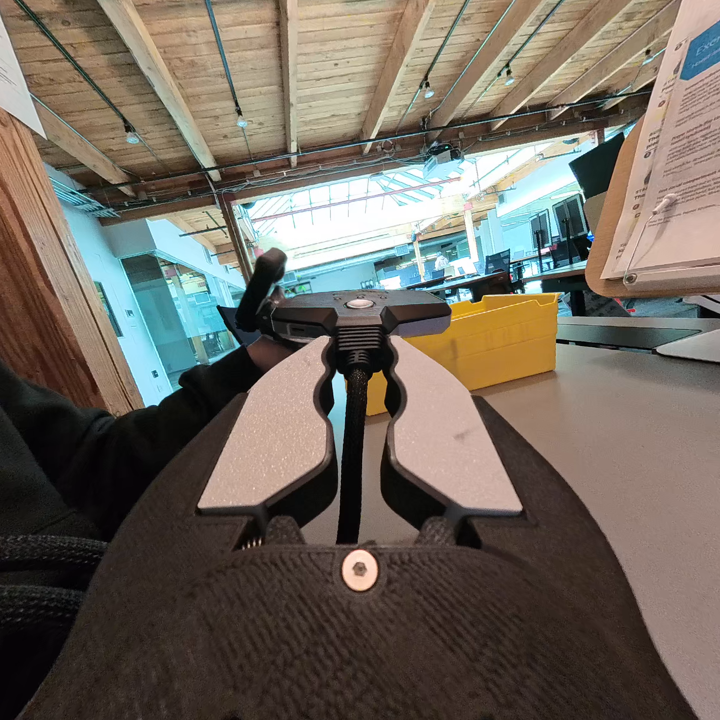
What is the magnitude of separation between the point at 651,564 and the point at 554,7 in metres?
5.542

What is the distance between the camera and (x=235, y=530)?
59 mm

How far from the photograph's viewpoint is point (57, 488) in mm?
320

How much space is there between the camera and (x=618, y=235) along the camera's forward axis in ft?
1.204

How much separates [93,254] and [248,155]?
2601 mm

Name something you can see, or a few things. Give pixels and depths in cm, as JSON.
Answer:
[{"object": "table", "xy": [584, 428], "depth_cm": 26.7}, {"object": "switch", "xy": [360, 311], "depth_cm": 15.6}]

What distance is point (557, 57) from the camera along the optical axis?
408.9 centimetres

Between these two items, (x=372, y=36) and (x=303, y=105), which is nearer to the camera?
(x=372, y=36)

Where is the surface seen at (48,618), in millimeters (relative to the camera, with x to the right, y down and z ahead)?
(-180, 149, 175)

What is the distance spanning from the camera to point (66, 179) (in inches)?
148.28

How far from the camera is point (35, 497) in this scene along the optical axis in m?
0.259

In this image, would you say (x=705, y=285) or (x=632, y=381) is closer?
(x=705, y=285)

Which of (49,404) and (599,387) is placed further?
(49,404)

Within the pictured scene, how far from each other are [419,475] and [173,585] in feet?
0.165

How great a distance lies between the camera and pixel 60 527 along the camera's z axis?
0.864 ft

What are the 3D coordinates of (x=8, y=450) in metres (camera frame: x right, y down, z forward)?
(-0.320, 0.082, 0.275)

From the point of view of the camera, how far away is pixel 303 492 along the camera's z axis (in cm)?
6.8
